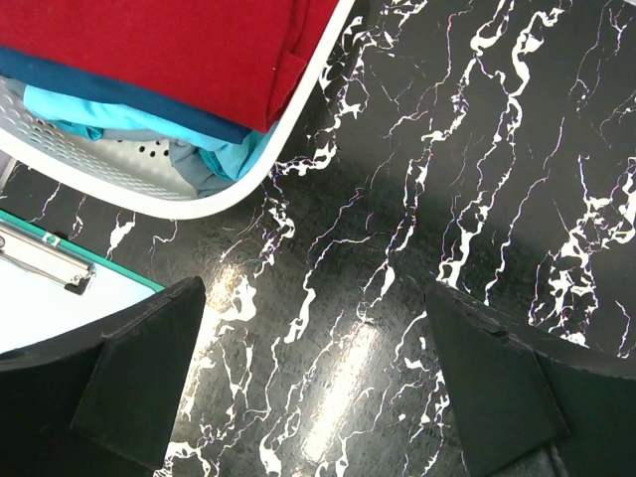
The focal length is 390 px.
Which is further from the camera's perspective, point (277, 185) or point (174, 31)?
point (277, 185)

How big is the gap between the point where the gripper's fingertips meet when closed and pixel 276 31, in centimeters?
18.5

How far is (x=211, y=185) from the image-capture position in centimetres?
31.7

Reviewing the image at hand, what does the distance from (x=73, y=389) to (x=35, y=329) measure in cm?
32.9

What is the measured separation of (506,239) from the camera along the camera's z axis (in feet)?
1.158

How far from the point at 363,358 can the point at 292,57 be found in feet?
0.817

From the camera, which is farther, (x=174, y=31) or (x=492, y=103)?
(x=492, y=103)

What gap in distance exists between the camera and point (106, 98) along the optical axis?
25.7 cm

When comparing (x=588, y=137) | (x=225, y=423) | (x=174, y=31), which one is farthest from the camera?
(x=588, y=137)

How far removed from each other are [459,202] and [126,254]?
30.3 cm

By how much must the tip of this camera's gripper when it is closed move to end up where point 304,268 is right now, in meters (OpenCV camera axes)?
(-0.011, 0.004, 0.197)

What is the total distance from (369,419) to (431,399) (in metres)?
0.059

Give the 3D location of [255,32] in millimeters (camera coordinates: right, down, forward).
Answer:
(-40, -133, 244)

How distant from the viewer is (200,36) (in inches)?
9.42

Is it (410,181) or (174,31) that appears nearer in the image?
(174,31)

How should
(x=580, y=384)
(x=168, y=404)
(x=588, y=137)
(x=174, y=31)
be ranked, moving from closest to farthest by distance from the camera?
(x=580, y=384), (x=168, y=404), (x=174, y=31), (x=588, y=137)

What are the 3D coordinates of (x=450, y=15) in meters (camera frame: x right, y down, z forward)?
(0.123, -0.213, 0.361)

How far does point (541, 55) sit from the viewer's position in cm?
36.2

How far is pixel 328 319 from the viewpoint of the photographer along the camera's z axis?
0.345 metres

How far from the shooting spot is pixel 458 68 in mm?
359

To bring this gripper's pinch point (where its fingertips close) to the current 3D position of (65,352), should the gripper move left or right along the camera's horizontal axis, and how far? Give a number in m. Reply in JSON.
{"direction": "left", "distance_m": 0.049}

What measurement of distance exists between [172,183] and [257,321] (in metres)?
0.141

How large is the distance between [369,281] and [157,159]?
0.706ft

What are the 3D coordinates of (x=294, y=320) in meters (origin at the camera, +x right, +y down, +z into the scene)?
(-0.022, 0.069, 0.344)

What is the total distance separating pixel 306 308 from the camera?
0.345 metres

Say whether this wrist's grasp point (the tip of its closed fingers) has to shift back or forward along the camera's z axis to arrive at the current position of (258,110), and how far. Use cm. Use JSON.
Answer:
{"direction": "forward", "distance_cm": 9.7}

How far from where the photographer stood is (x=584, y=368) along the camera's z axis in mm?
71
